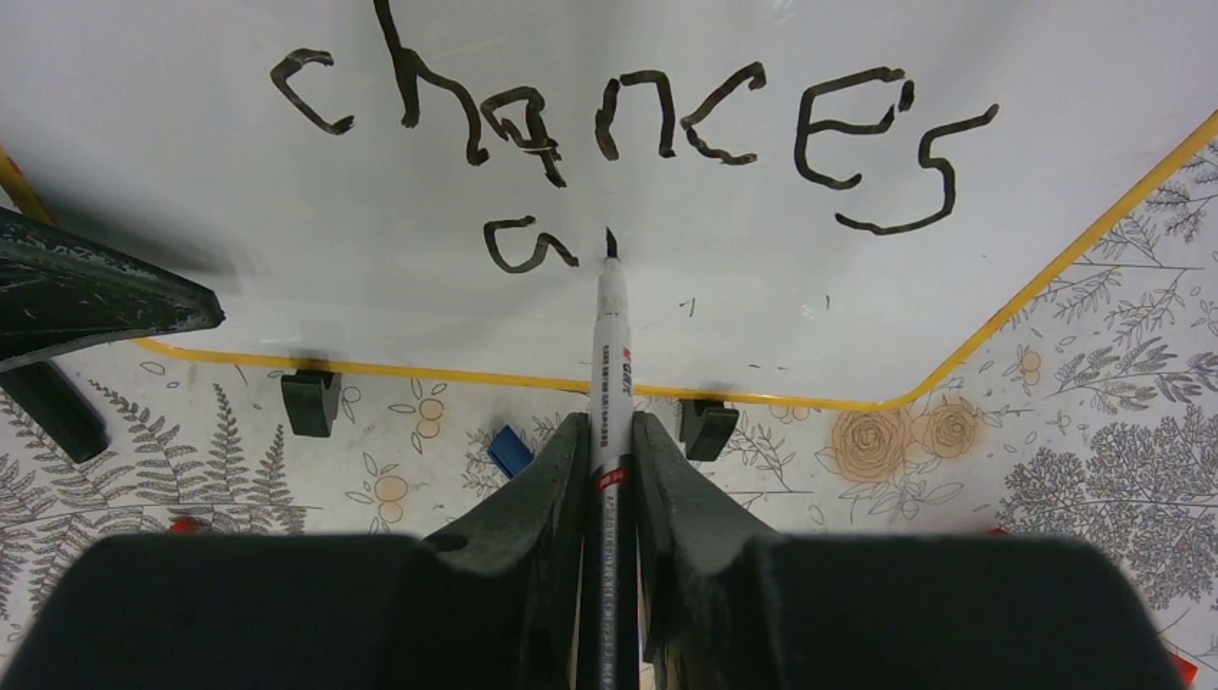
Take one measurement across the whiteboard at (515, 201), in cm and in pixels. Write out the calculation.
Physical size ≈ 28.8 cm
Endpoints: (46, 201), (1116, 201)
Apparent size = 1116 − 46 = 1070 px
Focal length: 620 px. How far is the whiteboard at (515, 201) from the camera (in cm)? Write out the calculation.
Depth = focal length × physical size ÷ apparent size = 620 × 28.8 ÷ 1070 = 16.7 cm
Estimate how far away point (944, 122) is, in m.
0.149
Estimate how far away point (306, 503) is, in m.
0.250
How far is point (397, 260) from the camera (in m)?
0.183
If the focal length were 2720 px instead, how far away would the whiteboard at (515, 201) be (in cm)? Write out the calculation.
Depth = focal length × physical size ÷ apparent size = 2720 × 28.8 ÷ 1070 = 73.2 cm
